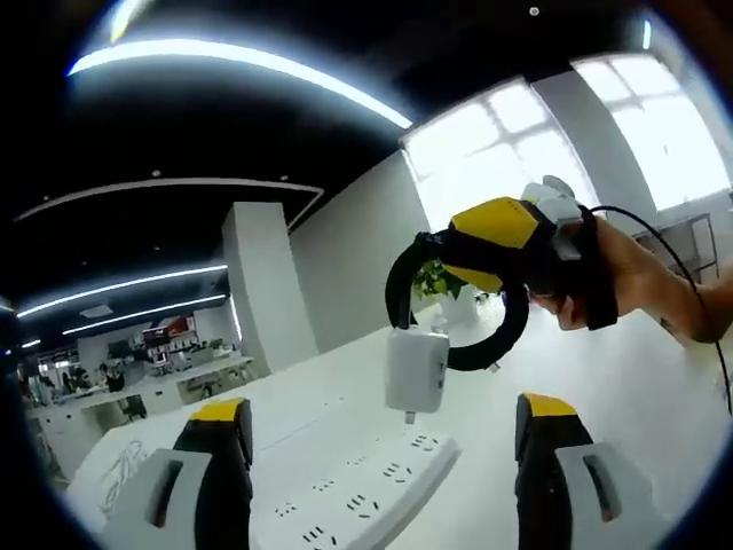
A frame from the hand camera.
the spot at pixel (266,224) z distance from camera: 2.86 m
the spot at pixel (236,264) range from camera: 2.61 m
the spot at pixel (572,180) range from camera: 1.48 m
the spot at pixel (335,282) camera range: 3.52 m
